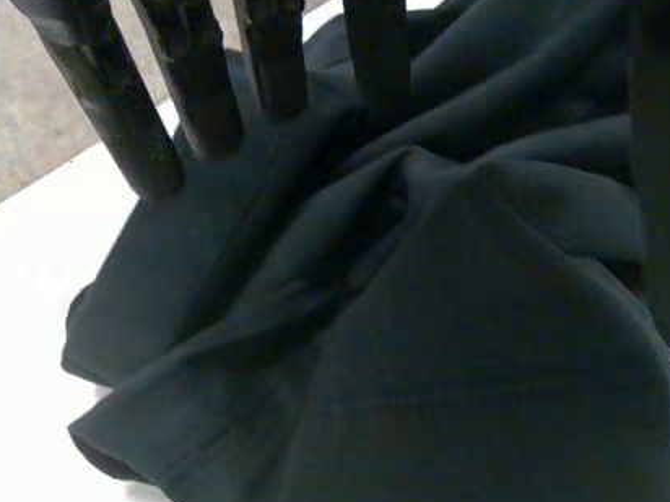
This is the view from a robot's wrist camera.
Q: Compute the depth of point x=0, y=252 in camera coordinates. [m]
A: Approximately 0.609 meters.
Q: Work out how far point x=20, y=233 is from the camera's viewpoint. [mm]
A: Roughly 622 millimeters from the viewpoint.
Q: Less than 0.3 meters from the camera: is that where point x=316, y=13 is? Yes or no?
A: No.
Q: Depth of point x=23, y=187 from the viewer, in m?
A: 0.701 meters.
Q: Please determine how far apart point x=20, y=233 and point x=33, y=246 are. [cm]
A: About 4.1 centimeters.
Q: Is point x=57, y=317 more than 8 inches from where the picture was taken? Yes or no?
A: Yes.
